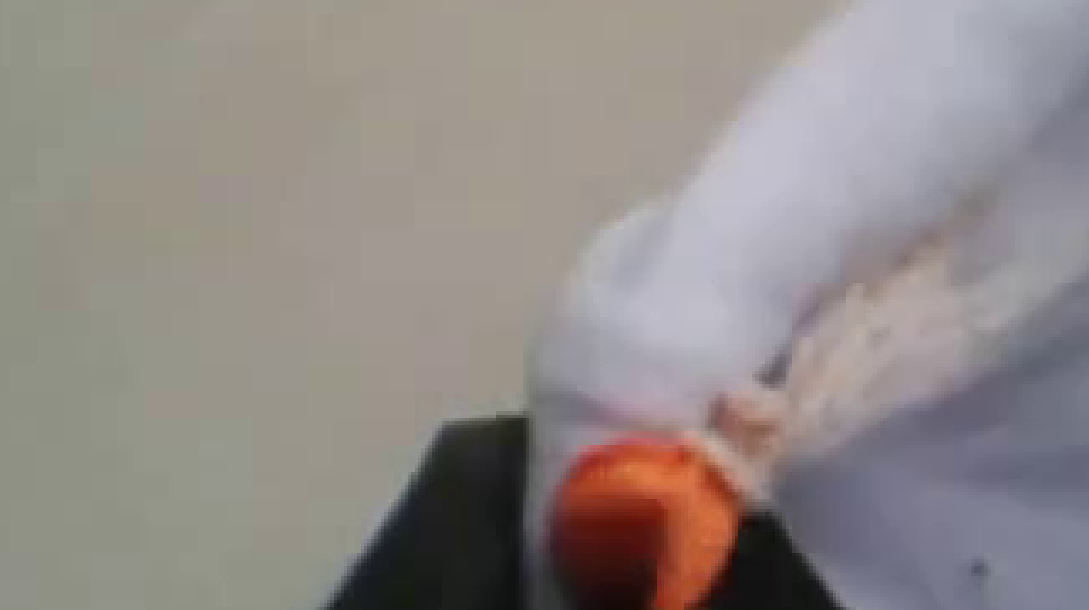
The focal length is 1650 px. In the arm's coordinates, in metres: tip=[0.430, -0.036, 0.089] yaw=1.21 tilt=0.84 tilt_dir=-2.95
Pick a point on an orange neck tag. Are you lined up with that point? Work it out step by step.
Orange neck tag: pixel (638, 530)
Spot straight below the gripper: (988, 592)
Offset right in the image ~ 0.016 m (measured in the arm's xy plane; from this camera angle, the point appears left of the landing spot)
Offset up in the image ~ -0.002 m
Image right, in the arm's axes = (cos(yaw), sin(yaw)) = (cos(1.21), sin(1.21)) = (0.353, 0.936)
Image up, in the arm's axes = (-sin(yaw), cos(yaw)) = (-0.936, 0.353)
Move = offset right * image right + offset up * image up = 0.016 * (0.353, 0.936) + (-0.002) * (-0.936, 0.353) = (0.008, 0.014) m
Goal = tip + move = (0.430, -0.036) + (0.008, 0.014) = (0.438, -0.022) m
Length of the move = sqrt(0.008**2 + 0.014**2) = 0.016 m
Lined up (within 0.02 m)? 0.016 < 0.02, so yes
